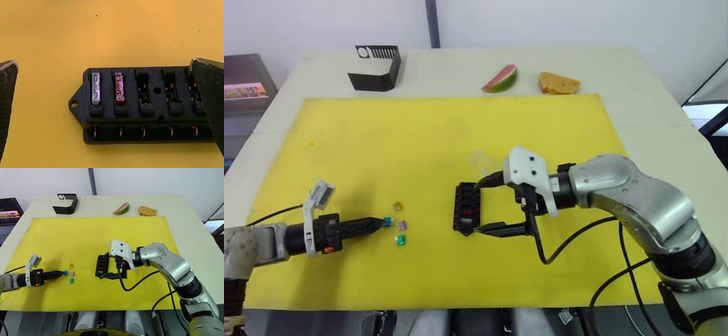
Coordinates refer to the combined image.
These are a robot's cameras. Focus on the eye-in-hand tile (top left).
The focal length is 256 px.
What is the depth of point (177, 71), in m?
0.184
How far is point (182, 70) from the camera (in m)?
0.185
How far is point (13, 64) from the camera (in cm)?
10.2
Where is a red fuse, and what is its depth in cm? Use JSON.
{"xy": [119, 86], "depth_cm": 17.2}
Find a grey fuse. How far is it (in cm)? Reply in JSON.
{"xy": [96, 86], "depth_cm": 17.3}
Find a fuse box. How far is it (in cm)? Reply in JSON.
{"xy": [146, 105], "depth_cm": 16.6}
